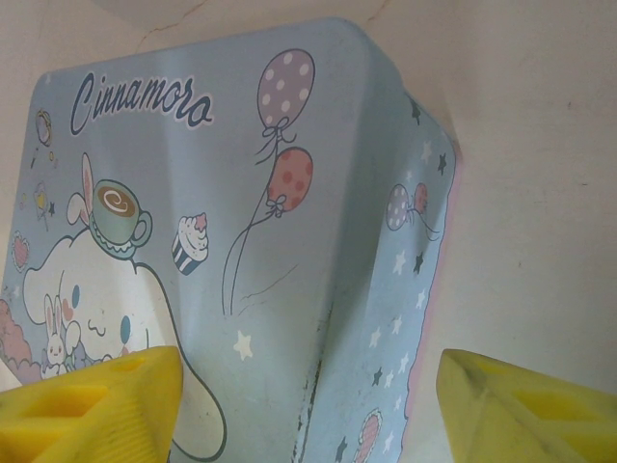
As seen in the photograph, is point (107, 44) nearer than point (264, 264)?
No

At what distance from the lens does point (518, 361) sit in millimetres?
115

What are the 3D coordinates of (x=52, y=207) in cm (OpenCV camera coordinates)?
(-9.1, -0.8, 13.4)

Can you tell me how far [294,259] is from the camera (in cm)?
7.5

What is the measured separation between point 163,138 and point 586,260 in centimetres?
12.3

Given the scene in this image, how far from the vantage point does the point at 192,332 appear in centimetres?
9.1

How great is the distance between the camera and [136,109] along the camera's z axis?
0.108 m

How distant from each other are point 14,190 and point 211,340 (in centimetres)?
42.6

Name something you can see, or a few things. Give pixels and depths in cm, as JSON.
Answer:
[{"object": "tin", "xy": [242, 242], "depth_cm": 8.4}]

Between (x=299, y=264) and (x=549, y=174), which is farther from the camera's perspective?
(x=549, y=174)

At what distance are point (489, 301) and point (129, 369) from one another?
0.105m

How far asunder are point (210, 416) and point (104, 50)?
31.2 centimetres

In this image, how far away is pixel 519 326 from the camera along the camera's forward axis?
4.56 inches

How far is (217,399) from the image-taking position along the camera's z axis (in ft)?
0.279

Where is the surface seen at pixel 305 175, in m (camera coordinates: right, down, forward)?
(0.000, -0.011, 0.075)

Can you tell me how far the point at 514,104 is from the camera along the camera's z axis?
0.122 meters

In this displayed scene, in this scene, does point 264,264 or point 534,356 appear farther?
point 534,356

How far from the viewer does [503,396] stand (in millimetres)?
67
